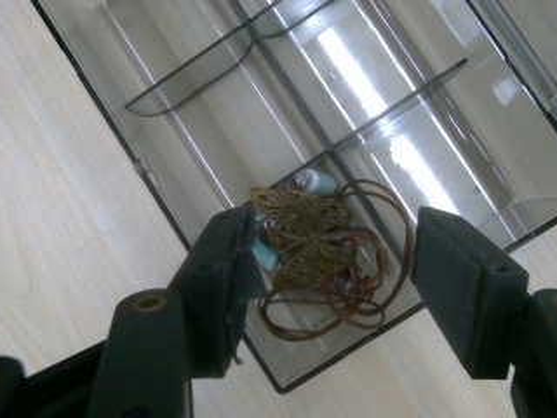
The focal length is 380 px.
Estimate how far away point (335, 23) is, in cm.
17.0
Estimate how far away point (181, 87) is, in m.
0.172
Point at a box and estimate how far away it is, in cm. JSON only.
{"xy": [436, 98], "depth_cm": 16.7}
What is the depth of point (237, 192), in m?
0.173
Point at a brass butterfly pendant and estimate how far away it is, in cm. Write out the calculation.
Position in the image: (308, 232)
Endpoints: (269, 239), (349, 235)
Span in the image = sqrt((349 - 269)^2 + (239 - 235)^2) = 80 px
True span ≈ 3.1 cm
Distance from the camera = focal length * true span / span in the image = 380 * 3.1 / 80 = 14.7 cm
